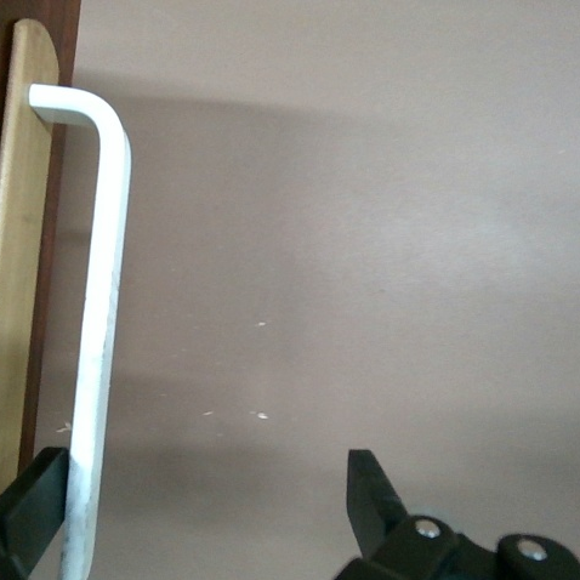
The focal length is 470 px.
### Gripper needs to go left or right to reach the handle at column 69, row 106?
Left

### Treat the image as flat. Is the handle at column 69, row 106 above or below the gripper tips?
Above

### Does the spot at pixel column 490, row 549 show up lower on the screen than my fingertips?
Yes

